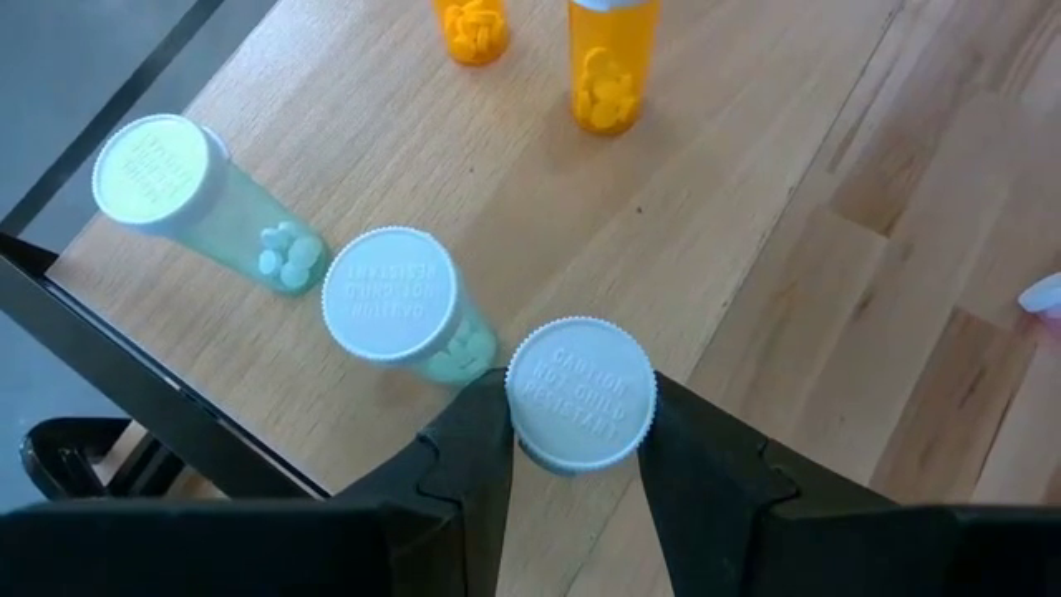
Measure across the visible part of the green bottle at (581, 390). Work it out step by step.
Physical size ≈ 2.6 cm
Edge pixels: (568, 317), (596, 470)
Size in pixels = √((596 - 568)² + (470 - 317)²) = 156 px
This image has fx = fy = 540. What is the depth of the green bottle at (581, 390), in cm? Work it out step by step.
Depth = focal length · physical size / size in pixels = 540 · 2.6 / 156 = 9.0 cm
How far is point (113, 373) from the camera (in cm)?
13.1
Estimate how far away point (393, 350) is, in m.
0.098
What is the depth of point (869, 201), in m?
0.310
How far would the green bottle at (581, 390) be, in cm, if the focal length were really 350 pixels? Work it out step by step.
Depth = focal length · physical size / size in pixels = 350 · 2.6 / 156 = 5.8 cm
